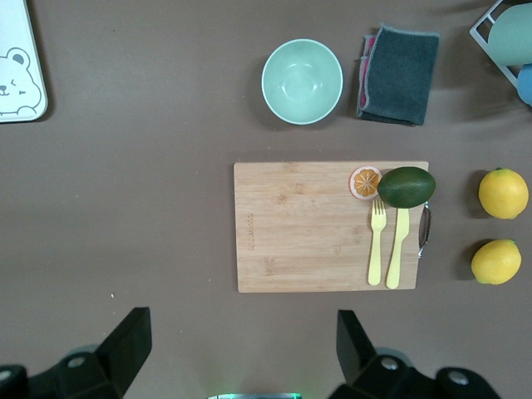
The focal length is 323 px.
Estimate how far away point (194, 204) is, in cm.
56.6
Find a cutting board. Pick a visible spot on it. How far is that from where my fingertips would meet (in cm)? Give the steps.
Where the fingertips would meet: pixel (246, 318), depth: about 16.4 cm
Cutting board: pixel (332, 225), depth: about 56.2 cm
Ahead = object depth - fingertip depth = 56.2 - 16.4 = 39.8 cm
Right of the fingertips: about 12.4 cm
Down from the fingertips: about -1.7 cm
Straight-line distance = sqrt(ahead^2 + right^2 + down^2) = sqrt(39.8^2 + 12.4^2 + (-1.7)^2) = 41.7 cm
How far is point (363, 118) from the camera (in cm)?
52.8
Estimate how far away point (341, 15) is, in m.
0.499
